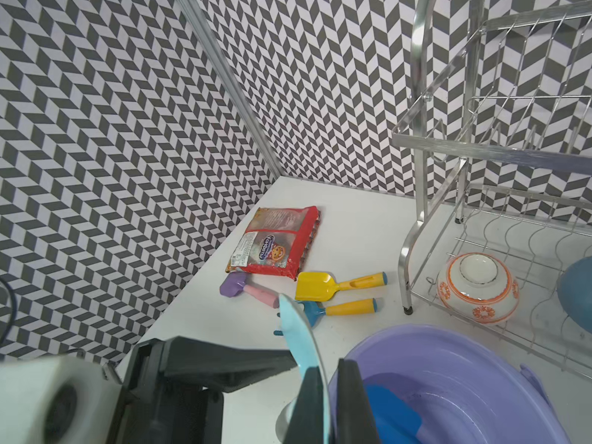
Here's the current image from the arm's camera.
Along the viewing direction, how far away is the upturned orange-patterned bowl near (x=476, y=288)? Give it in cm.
32.8 centimeters.
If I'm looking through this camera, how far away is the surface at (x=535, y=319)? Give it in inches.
14.0 inches.
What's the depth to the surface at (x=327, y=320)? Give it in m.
That's 0.497 meters.
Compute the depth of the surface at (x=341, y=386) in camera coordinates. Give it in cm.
7.1 centimeters from the camera.
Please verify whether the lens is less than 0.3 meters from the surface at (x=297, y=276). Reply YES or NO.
NO
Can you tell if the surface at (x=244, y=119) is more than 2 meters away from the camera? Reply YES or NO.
NO
